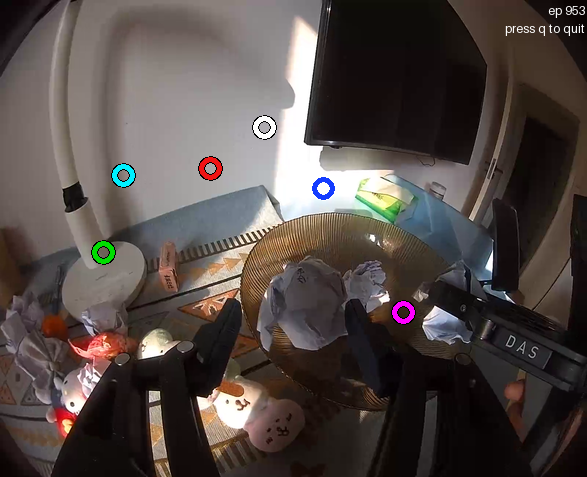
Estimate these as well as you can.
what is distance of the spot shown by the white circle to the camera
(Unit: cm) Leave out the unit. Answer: 37.0
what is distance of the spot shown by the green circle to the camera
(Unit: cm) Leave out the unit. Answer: 25.5
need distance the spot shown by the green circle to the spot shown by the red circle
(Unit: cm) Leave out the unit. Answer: 23.1
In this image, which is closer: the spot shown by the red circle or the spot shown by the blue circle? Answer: spot shown by the red circle
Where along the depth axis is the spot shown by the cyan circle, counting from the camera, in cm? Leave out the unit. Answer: 27.6
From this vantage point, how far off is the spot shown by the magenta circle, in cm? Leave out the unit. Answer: 26.6
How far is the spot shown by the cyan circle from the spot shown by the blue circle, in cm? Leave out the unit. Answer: 43.7
